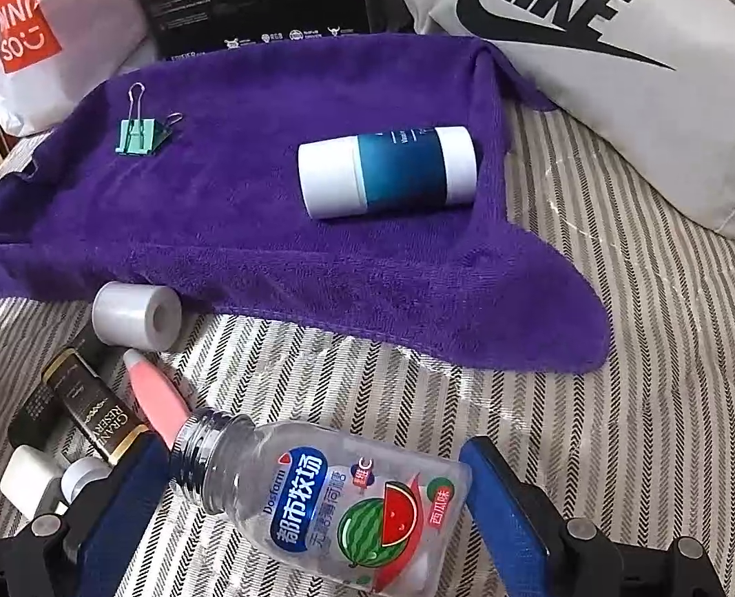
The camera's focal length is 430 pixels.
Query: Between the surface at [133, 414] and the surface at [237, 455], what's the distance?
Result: approximately 3.2 in
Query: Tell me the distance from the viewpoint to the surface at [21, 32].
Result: approximately 9.1 in
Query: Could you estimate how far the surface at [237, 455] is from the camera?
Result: approximately 3.8 in
